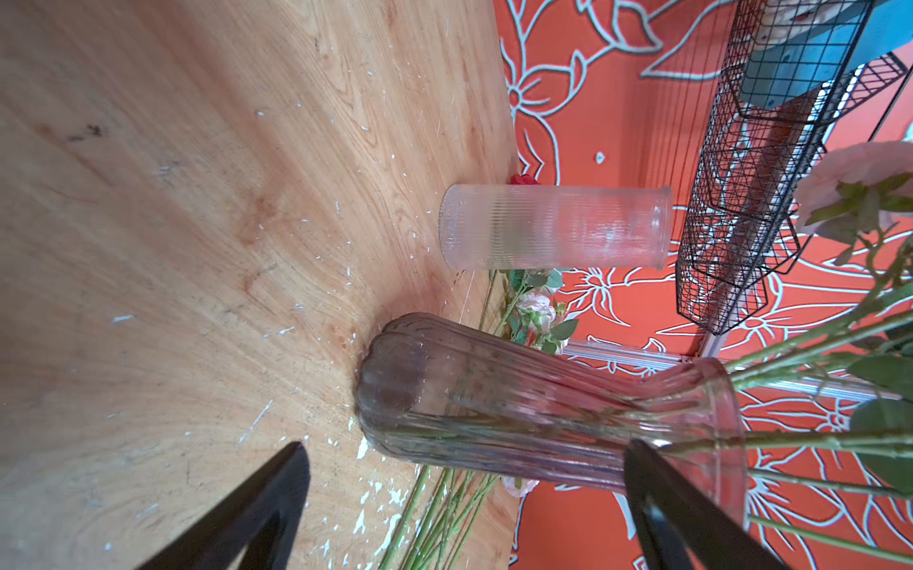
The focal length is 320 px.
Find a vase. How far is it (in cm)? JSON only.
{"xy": [467, 400], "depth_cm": 20.1}
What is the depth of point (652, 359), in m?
0.881
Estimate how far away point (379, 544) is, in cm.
25.9
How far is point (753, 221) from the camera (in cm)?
52.0
